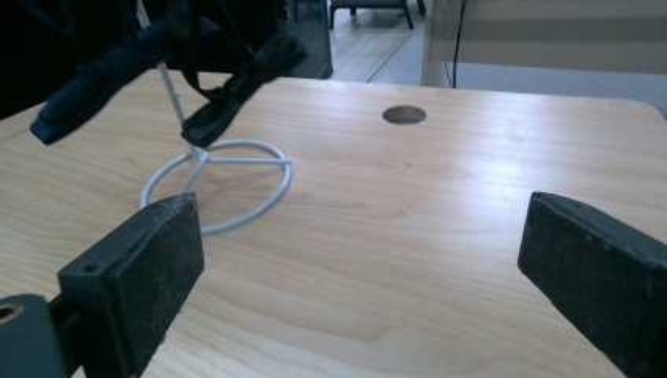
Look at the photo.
Query: Range to the surface at (187, 325)? [cm] A rough figure will do.
Result: 21
Query: If I drew a straight line from the surface at (505, 277) to the surface at (615, 63), how long would it be? [cm] A rough figure will do.
Result: 139
Query: Please report the distance between the lens and the surface at (417, 92). [cm] A rough figure will do.
Result: 44
Query: distance from camera to the surface at (227, 170)? [cm] A rough figure will do.
Result: 33
Query: Give me the direct distance from the surface at (461, 122) to the surface at (227, 170). [cm] A rough figure will do.
Result: 25
Query: Let me know whether the surface at (505, 277) is farther from the camera than 37 cm. (yes/no)
Result: No
